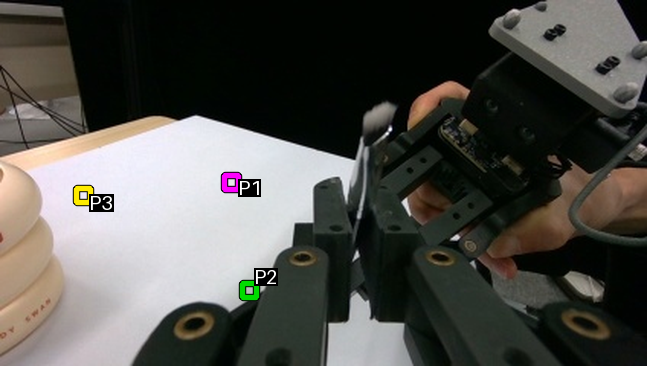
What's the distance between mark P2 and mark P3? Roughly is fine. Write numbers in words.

Twenty-two centimetres.

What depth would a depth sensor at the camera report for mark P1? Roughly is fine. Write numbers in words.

Forty-two centimetres.

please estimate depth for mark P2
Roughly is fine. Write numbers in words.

Twenty-seven centimetres.

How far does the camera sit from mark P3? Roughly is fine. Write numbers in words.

Thirty-five centimetres.

